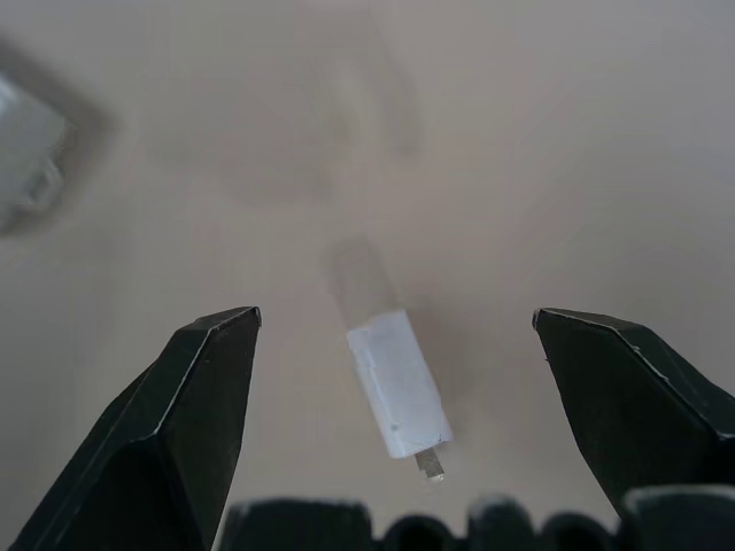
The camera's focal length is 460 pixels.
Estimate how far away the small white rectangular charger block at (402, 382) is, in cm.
16.0
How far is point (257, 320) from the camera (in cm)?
10.4
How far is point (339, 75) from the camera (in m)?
0.196
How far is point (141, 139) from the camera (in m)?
0.186
